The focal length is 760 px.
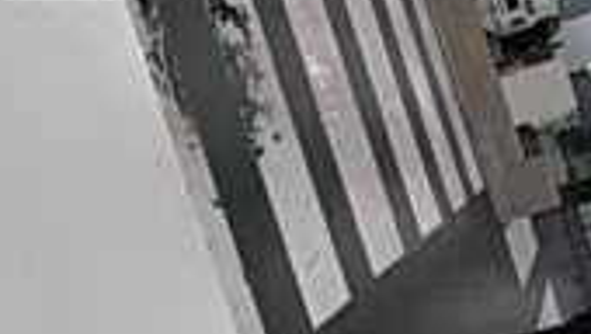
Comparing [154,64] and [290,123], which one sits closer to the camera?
[154,64]

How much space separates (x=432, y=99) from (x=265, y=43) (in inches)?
106.07

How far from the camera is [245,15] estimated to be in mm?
2868

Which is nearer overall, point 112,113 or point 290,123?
point 112,113

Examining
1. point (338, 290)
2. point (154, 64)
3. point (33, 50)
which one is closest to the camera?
point (33, 50)

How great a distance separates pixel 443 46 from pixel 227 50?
415.1 cm

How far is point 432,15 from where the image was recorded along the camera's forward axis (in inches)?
254.78

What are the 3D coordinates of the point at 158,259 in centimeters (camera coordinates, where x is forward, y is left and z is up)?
(61.6, 10.6, -7.3)

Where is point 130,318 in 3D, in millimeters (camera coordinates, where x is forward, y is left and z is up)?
(562, 117, -109)

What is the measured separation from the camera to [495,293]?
5.397 meters

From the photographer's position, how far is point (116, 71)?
2.117 feet

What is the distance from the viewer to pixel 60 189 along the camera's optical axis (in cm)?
54.3

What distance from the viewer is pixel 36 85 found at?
21.88 inches

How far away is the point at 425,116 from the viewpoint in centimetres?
508.9

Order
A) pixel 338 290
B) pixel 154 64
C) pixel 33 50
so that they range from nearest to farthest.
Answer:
pixel 33 50 < pixel 154 64 < pixel 338 290

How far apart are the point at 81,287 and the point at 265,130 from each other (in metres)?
2.206

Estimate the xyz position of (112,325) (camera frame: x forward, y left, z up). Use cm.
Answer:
(54.6, 12.5, -11.1)

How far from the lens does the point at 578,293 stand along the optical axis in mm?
10960

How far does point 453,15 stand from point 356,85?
365.9 cm

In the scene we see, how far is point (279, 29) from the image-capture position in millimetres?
3142

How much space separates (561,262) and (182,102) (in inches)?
341.97

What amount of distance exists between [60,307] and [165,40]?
186.1 centimetres
